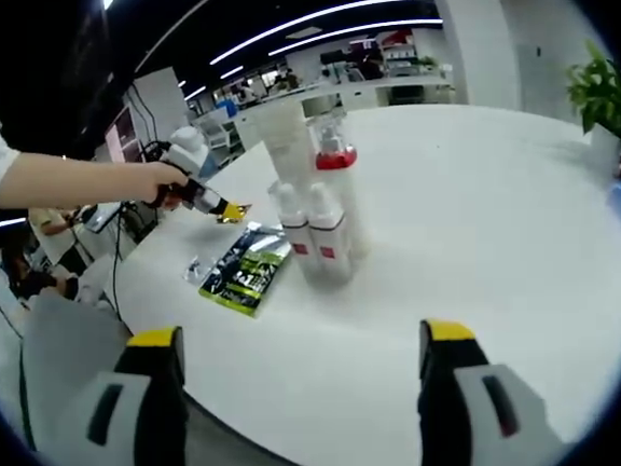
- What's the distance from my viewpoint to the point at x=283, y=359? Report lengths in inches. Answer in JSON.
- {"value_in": 7.6}
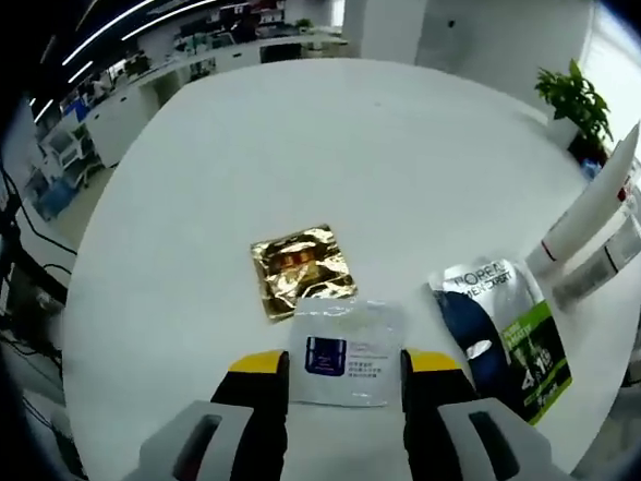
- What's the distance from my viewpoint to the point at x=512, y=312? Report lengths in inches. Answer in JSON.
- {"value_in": 5.1}
